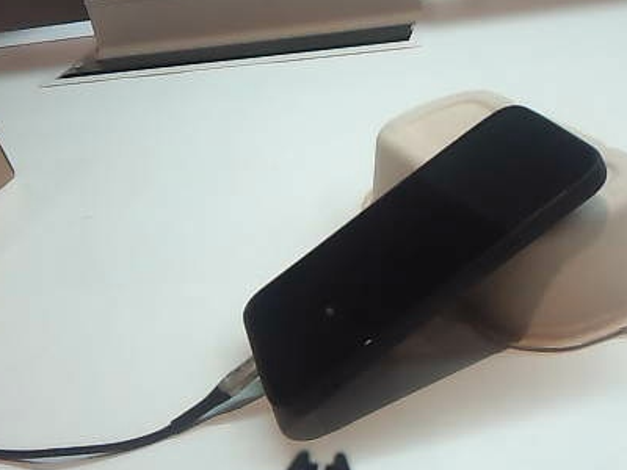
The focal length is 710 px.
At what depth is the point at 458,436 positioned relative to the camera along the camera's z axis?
27.1 centimetres

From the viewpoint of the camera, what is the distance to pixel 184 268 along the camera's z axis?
41.4 centimetres

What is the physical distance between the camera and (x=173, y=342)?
0.362 meters

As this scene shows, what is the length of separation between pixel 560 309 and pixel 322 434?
11.0cm

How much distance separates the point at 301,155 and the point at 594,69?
0.745ft

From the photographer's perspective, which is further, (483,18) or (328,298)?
(483,18)

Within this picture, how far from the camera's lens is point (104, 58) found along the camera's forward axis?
2.609 feet

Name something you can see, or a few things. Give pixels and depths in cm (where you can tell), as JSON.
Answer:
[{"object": "overturned off-white tray", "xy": [604, 246], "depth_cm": 28.4}, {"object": "black charging cable", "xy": [22, 453]}, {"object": "black phone", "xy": [427, 263], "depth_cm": 28.3}]

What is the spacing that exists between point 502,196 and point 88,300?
24.2 cm

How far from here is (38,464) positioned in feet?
1.038

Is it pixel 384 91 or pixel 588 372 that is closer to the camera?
pixel 588 372

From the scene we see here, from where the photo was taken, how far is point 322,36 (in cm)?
70.5

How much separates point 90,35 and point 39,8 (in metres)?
0.059

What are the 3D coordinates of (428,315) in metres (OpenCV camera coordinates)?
(0.044, 0.031, 0.274)

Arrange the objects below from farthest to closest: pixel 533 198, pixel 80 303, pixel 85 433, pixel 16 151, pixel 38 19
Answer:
pixel 38 19 → pixel 16 151 → pixel 80 303 → pixel 85 433 → pixel 533 198

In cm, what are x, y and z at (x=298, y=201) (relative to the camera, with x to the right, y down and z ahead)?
(-0.9, -2.1, 44.7)

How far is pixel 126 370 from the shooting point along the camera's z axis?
35.2 cm

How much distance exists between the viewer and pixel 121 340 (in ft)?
1.225
